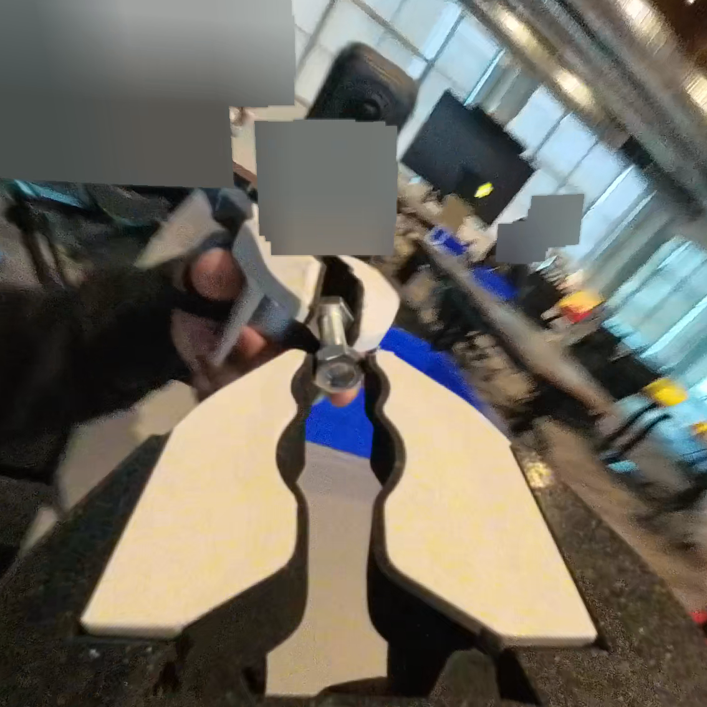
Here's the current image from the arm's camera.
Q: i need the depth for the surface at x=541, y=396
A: 285.5 cm
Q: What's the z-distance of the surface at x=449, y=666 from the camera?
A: 5.6 cm
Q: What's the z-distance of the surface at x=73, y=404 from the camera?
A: 31.8 cm
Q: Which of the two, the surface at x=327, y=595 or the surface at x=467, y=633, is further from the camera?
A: the surface at x=327, y=595
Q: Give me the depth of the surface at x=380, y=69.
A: 24.3 cm
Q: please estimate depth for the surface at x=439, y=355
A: 82.6 cm
